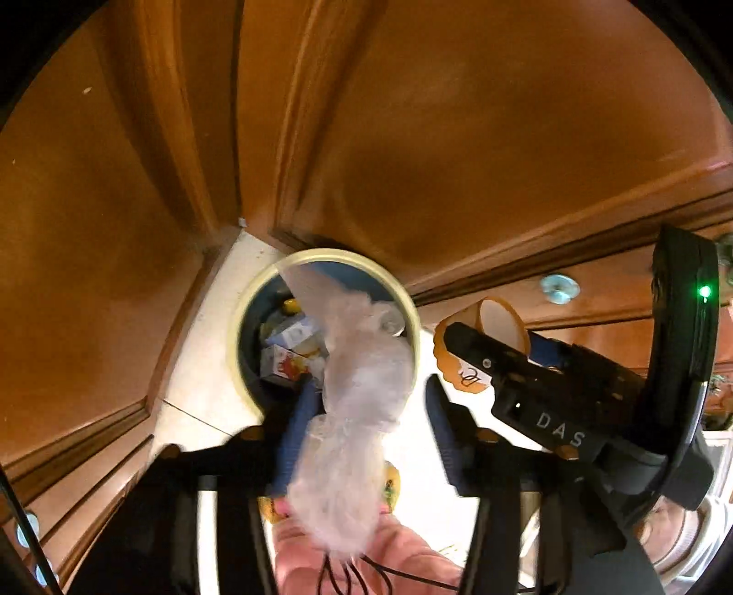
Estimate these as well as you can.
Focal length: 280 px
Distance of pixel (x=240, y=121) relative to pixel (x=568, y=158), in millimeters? 235 mm.
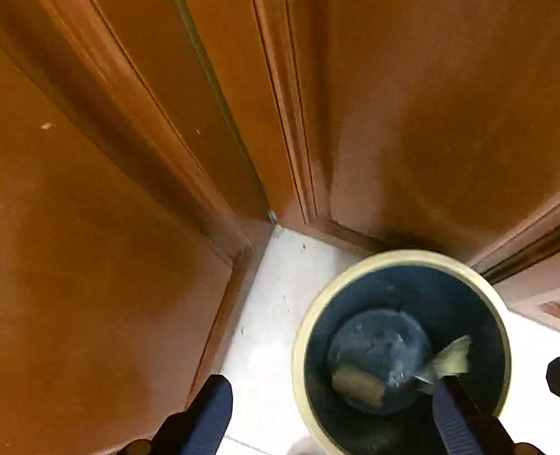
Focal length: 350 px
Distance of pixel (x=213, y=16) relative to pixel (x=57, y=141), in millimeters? 116 mm.
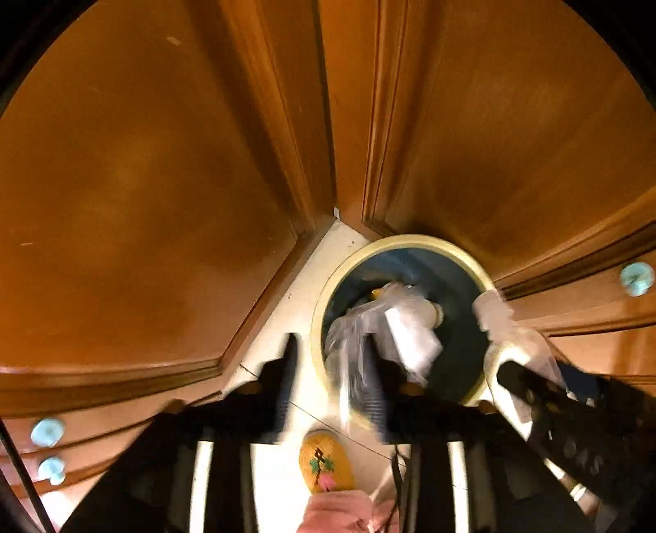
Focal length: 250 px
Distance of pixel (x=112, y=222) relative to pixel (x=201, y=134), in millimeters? 60 mm.
